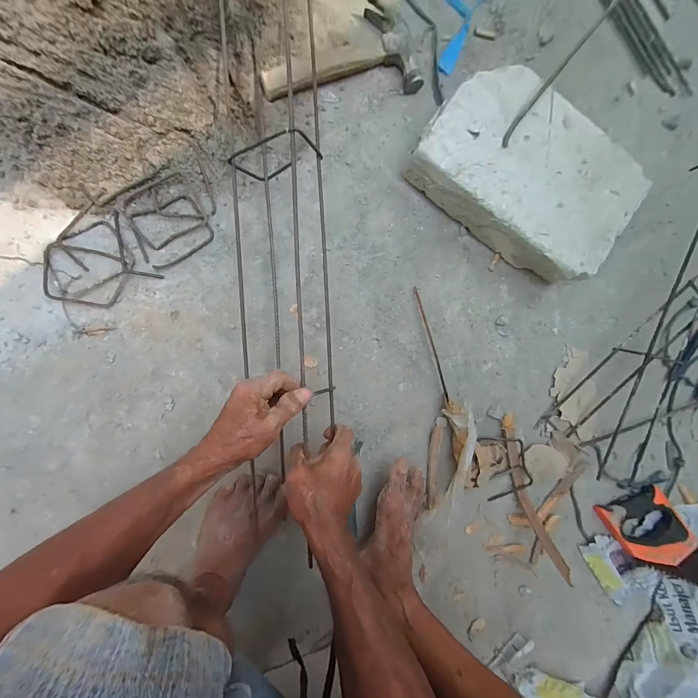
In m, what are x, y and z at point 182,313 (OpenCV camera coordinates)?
(-0.241, -0.051, 0.462)

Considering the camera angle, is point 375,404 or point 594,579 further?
point 594,579

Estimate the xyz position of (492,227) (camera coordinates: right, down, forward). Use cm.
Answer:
(20.9, -17.7, 46.6)

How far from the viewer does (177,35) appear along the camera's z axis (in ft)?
1.356

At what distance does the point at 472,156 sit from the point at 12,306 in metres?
0.652

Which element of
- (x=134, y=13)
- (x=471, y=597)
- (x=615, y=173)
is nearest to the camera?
(x=134, y=13)

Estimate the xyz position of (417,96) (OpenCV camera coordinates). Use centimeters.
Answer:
(10.8, -39.6, 50.1)

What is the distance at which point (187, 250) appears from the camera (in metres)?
0.459

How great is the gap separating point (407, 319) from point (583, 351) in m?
0.320

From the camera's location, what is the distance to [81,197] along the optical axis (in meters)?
0.433

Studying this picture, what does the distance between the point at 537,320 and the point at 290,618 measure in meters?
0.634

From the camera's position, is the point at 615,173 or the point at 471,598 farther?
the point at 471,598

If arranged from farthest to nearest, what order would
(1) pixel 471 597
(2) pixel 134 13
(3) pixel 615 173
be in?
(1) pixel 471 597 > (3) pixel 615 173 > (2) pixel 134 13

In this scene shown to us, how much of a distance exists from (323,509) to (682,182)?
0.806 m

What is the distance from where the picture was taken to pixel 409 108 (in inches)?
19.67

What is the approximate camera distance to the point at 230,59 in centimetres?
44.0

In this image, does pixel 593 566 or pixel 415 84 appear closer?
pixel 415 84

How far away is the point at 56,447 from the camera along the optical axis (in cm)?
43.1

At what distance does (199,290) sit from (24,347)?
0.239 m

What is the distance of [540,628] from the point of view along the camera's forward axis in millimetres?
563

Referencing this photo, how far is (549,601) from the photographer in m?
0.565

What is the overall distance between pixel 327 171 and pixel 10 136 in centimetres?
39.5

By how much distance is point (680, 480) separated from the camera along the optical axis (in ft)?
1.994
